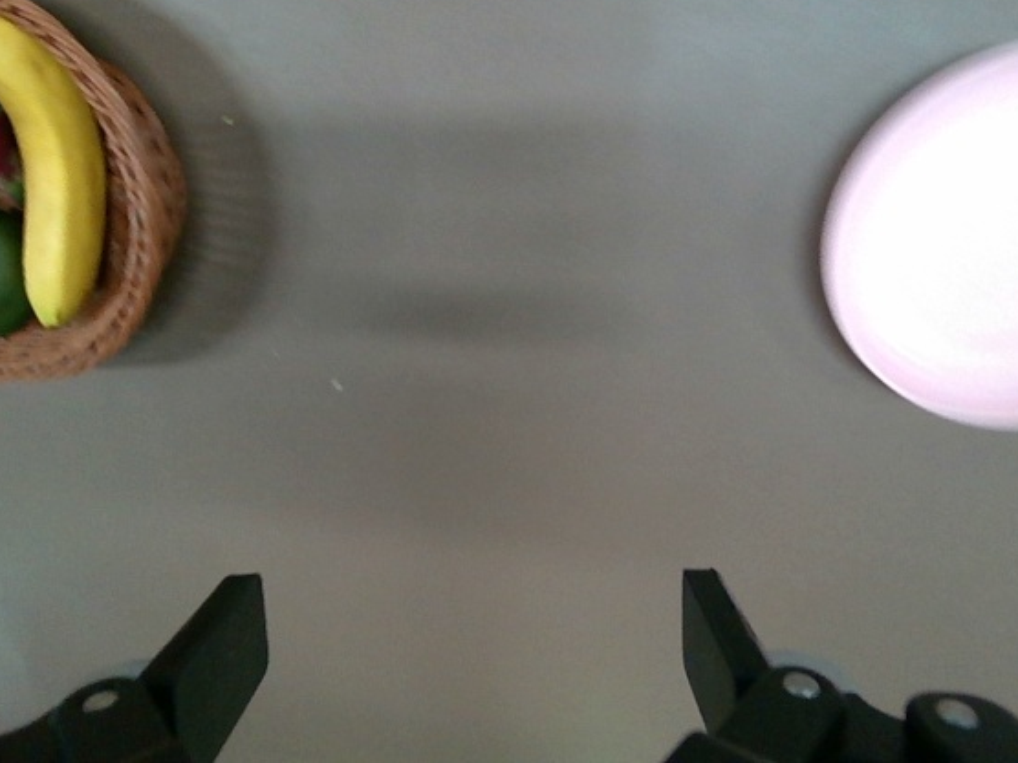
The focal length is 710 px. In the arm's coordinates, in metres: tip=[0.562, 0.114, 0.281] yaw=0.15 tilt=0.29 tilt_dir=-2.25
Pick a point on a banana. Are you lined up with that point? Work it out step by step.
Banana: pixel (50, 160)
Where the gripper would land: (599, 283)
Error right in the image ~ -0.314 m
Error up in the image ~ 0.077 m
Image right, in the arm's axes = (cos(yaw), sin(yaw)) = (cos(0.15), sin(0.15)) = (0.989, 0.149)
Image up, in the arm's axes = (-sin(yaw), cos(yaw)) = (-0.149, 0.989)
Move = error right * image right + error up * image up = -0.314 * (0.989, 0.149) + 0.077 * (-0.149, 0.989) = (-0.322, 0.029) m
Target = tip + move = (0.562, 0.114) + (-0.322, 0.029) = (0.240, 0.143) m
Length of the move = sqrt((-0.322)**2 + 0.029**2) = 0.323 m
Lined up (within 0.02 m)? 0.323 >= 0.02, so no
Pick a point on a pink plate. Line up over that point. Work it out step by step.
Pink plate: pixel (984, 235)
Where the gripper would land: (599, 283)
Error right in the image ~ 0.202 m
Error up in the image ~ 0.037 m
Image right, in the arm's axes = (cos(yaw), sin(yaw)) = (cos(0.15), sin(0.15)) = (0.989, 0.149)
Image up, in the arm's axes = (-sin(yaw), cos(yaw)) = (-0.149, 0.989)
Move = error right * image right + error up * image up = 0.202 * (0.989, 0.149) + 0.037 * (-0.149, 0.989) = (0.194, 0.067) m
Target = tip + move = (0.562, 0.114) + (0.194, 0.067) = (0.756, 0.181) m
Length of the move = sqrt(0.194**2 + 0.067**2) = 0.205 m
Lined up before moving (within 0.02 m)? 0.205 >= 0.02, so no
